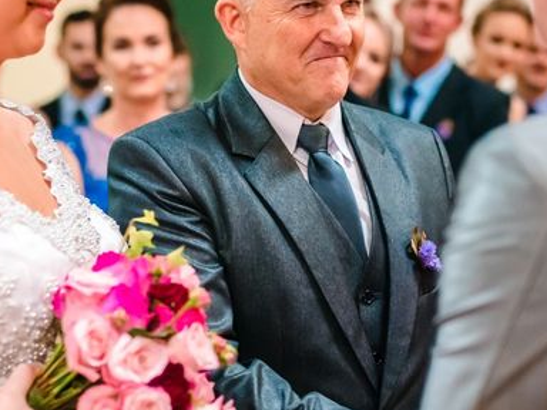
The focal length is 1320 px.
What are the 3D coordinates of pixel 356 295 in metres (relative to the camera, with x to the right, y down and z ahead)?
(0.16, 0.17, 2.45)

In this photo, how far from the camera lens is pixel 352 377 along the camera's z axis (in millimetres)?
2413

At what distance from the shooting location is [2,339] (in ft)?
7.01

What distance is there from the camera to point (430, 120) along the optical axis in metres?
5.43

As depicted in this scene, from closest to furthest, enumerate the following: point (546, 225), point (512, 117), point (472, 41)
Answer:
point (546, 225)
point (512, 117)
point (472, 41)

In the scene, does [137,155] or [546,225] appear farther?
[137,155]

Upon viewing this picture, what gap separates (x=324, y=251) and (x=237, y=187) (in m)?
0.20

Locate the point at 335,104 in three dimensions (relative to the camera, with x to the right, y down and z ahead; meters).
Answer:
(0.12, -0.20, 2.61)

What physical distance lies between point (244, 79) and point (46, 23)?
20.1 inches

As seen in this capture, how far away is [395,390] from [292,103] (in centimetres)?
59

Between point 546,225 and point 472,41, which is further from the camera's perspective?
point 472,41

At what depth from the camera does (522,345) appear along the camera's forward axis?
1.47 meters

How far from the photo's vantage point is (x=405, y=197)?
102 inches

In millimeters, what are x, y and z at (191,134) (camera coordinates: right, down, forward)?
(-158, -136, 2544)

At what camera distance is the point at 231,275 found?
2425mm

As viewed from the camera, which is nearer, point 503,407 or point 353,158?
point 503,407

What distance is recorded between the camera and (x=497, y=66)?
21.9 feet

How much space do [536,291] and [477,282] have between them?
7 centimetres

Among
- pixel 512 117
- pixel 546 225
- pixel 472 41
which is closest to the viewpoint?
pixel 546 225

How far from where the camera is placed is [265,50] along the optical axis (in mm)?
2570

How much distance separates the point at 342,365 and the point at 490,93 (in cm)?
320

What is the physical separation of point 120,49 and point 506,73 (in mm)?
2502

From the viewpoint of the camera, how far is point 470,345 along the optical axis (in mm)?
1488
